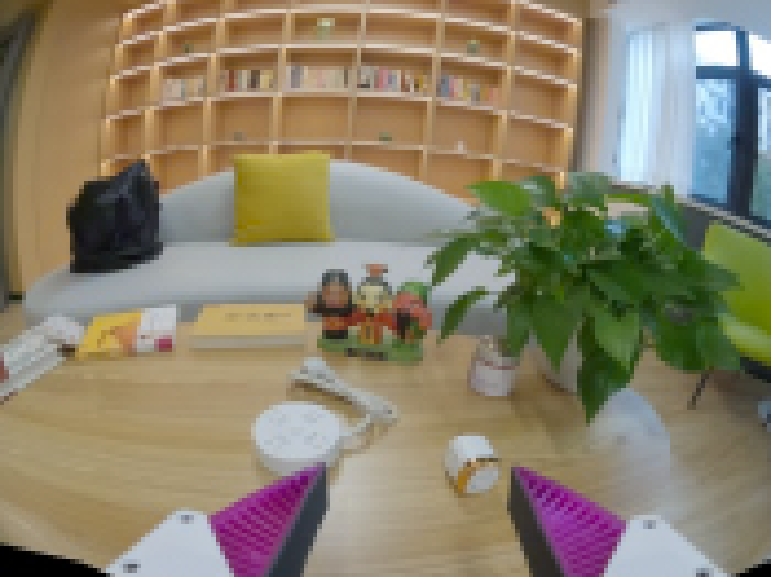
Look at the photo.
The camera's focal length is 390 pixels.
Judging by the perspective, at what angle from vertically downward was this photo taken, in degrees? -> 70
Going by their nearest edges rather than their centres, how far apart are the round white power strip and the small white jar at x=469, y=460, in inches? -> 4.4
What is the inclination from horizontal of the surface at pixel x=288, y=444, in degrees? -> 1
